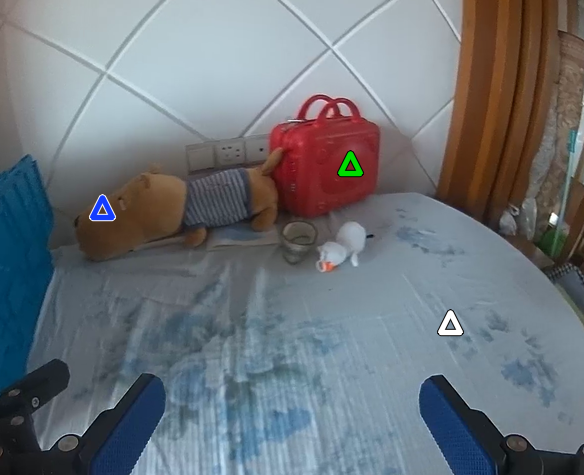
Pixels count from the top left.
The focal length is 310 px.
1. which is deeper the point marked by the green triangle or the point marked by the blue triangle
the point marked by the green triangle
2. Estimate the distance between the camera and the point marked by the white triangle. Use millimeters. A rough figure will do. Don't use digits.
five hundred one millimetres
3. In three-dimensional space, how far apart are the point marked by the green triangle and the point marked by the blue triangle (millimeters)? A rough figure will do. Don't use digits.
six hundred one millimetres
